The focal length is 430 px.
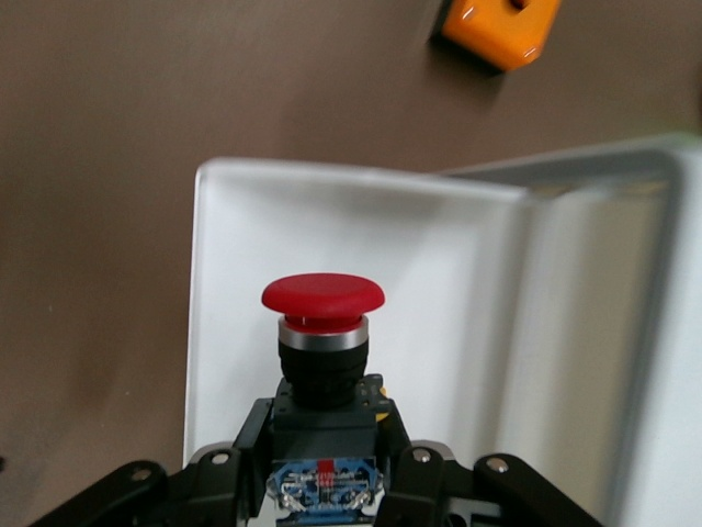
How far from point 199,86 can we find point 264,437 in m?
0.305

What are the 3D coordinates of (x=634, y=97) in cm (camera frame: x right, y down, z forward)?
(31.4, -18.8, 47.0)

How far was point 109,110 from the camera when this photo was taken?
33.0cm

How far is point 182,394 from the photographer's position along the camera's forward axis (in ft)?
1.271

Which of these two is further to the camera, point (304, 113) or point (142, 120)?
point (304, 113)

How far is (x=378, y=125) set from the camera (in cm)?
39.2

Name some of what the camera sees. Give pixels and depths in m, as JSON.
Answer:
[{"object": "red-capped button", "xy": [321, 328], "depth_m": 0.130}]

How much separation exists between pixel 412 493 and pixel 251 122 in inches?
13.12

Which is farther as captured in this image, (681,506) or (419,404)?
(419,404)

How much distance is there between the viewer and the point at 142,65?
1.084ft

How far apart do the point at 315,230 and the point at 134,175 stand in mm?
201

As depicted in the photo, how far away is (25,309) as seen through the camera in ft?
1.110

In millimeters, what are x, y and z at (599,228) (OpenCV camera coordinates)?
(131, -19, 224)

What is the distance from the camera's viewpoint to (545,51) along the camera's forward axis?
0.427 m

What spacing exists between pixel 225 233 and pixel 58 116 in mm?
212

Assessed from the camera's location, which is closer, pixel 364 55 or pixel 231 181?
pixel 231 181

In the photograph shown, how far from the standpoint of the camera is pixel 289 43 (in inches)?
14.08

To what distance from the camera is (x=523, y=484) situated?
10.1cm
